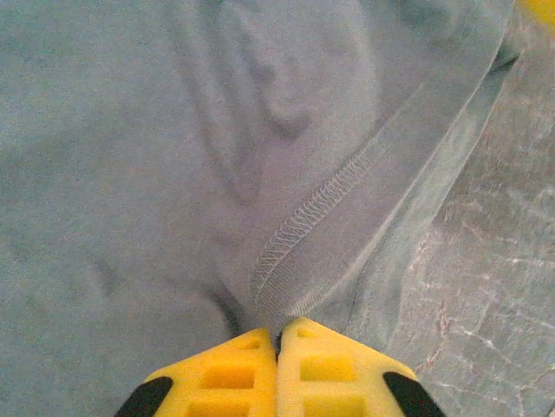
- point (x=74, y=391) z-depth: 13.6 cm
- closer one (point (x=330, y=28), point (x=149, y=336)): point (x=149, y=336)
- more remote of point (x=507, y=62) and point (x=155, y=32): point (x=507, y=62)
- point (x=297, y=86) range from camera: 16.2 cm
- distance camera to point (x=130, y=185): 14.8 cm
